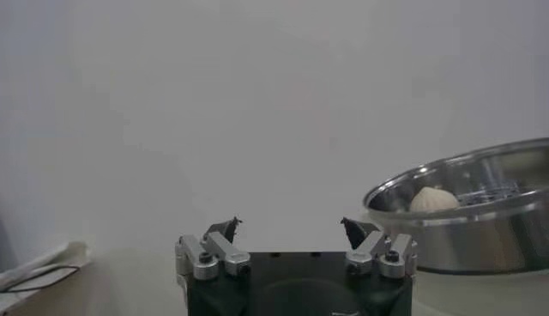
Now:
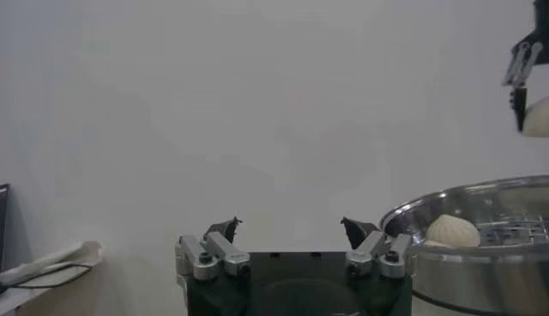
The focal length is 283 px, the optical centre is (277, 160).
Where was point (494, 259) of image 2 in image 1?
[471, 219]
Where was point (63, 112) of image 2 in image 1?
[40, 112]
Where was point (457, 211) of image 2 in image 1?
[438, 186]
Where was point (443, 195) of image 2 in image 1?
[423, 169]
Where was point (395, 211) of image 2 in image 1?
[379, 188]
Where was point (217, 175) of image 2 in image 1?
[203, 167]
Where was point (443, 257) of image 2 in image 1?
[424, 222]
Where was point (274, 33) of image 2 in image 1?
[251, 21]
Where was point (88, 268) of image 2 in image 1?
[76, 269]
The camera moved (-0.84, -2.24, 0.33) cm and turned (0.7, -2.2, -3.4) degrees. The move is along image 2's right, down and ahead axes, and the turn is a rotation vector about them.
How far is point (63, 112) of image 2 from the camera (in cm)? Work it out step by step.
Match in image 1: (40, 112)
Lens distortion: small
With the camera's turn undone = (40, 112) rotated by (-0.7, 2.2, 3.4) degrees = (61, 104)
Shift in y = 104 − 112 = -8 px, too small to triangulate
Depth ≈ 71.1 cm
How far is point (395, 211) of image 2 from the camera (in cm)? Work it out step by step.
Match in image 1: (379, 188)
Lens distortion: small
With the camera's turn undone = (379, 188) rotated by (-0.7, 2.2, 3.4) degrees = (390, 198)
Shift in y = 198 − 211 = -13 px
Pixels from centre = 198 − 160 = 38 px
Depth = (focal length × move down − pixels from centre × move ahead) / shift = (283 × (-2.24) − 38 × 0.33) / (-13) = (-633.92 − 12.54) / (-13) = -646.46 / (-13) = 49.7 cm
